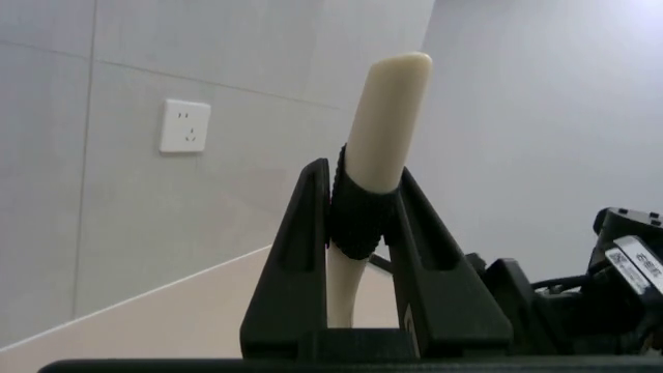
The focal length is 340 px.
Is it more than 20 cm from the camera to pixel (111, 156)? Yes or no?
yes
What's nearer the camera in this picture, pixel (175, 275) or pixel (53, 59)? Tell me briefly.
That's pixel (53, 59).
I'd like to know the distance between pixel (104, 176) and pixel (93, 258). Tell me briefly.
Looks like 13.4 cm.
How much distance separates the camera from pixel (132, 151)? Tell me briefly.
Around 49.0 cm.
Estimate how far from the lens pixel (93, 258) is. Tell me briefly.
About 51.0 cm from the camera.
